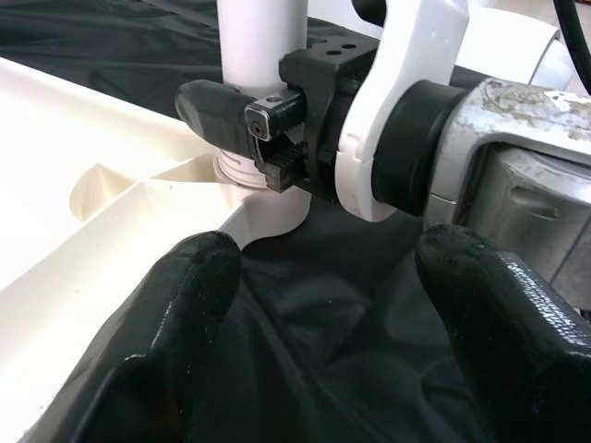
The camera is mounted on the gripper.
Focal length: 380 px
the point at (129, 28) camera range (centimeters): 37
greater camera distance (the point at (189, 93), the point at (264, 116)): point at (189, 93)
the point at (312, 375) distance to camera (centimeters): 15
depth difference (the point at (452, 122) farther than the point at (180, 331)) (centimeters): 3
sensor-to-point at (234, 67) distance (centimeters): 14
